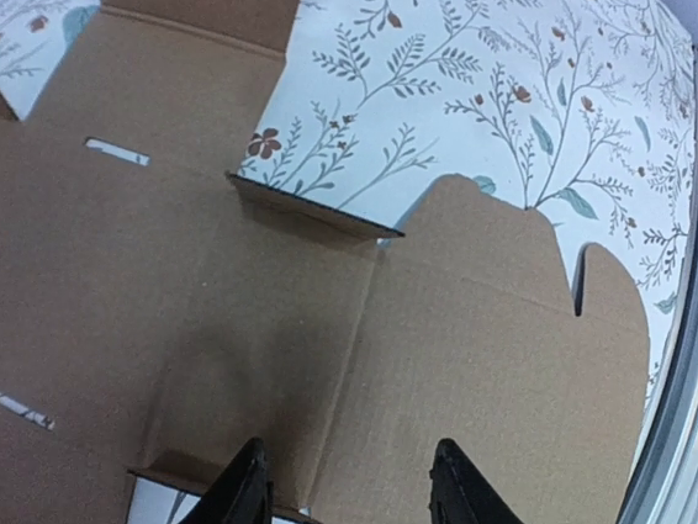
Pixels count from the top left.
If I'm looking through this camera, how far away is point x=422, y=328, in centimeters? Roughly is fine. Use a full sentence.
The camera is separated from point x=422, y=328 by 16 centimeters.

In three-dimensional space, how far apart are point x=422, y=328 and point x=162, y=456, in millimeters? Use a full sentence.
Point x=422, y=328 and point x=162, y=456 are 108 millimeters apart.

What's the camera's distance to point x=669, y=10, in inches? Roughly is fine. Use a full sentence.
The estimated depth of point x=669, y=10 from the camera is 13 inches.

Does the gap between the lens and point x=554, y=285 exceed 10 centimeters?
yes

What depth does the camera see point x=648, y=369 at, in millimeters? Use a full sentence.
Point x=648, y=369 sits 191 millimeters from the camera.

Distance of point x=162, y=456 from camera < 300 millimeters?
yes

